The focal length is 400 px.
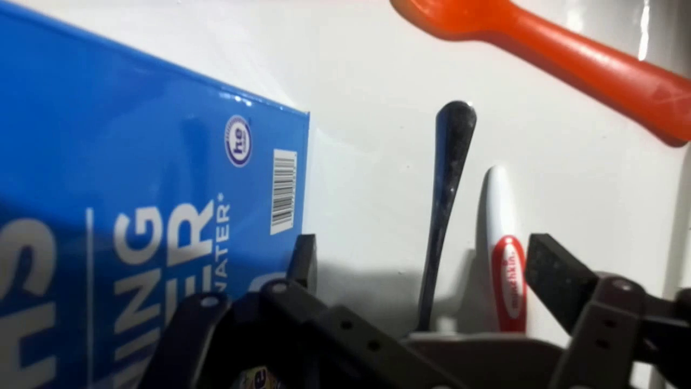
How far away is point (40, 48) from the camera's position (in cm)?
7.9

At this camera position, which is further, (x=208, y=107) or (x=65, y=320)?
(x=208, y=107)

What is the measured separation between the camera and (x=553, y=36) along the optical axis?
0.185 meters

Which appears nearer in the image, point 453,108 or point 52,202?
point 52,202

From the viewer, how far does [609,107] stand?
0.188 meters

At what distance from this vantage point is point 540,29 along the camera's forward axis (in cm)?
18.6

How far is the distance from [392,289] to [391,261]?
1.6cm

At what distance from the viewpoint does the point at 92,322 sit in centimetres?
9.6

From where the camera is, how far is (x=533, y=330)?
0.200 metres

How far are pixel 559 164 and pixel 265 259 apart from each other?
0.150 metres

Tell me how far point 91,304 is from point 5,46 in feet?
0.190

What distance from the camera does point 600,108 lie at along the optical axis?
0.189 metres

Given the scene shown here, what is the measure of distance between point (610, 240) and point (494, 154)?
68 millimetres

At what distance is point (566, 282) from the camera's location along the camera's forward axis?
5.22 inches

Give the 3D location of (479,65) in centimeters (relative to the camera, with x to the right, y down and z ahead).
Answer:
(6.6, -6.7, 20.1)

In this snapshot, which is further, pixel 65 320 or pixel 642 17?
pixel 642 17

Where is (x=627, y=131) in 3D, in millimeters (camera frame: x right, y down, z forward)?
(132, -31, 187)
